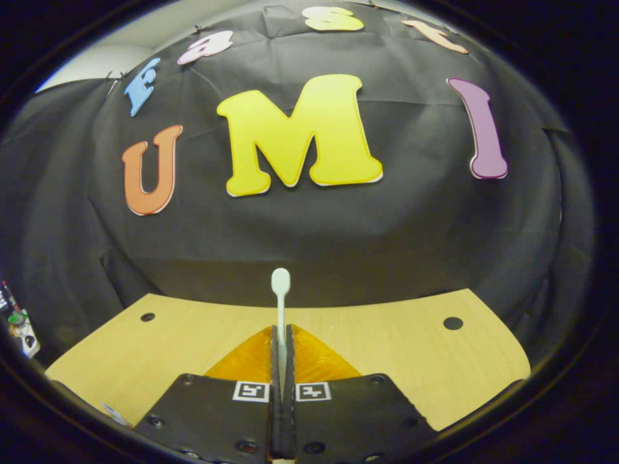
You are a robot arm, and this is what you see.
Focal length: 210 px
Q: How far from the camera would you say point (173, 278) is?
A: 50.9 cm
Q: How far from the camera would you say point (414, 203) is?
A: 37.2 cm
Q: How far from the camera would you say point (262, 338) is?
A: 11.6 cm
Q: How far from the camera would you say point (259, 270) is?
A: 46.5 cm
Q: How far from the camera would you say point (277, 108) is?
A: 36.5 cm
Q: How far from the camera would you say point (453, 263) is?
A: 41.3 cm
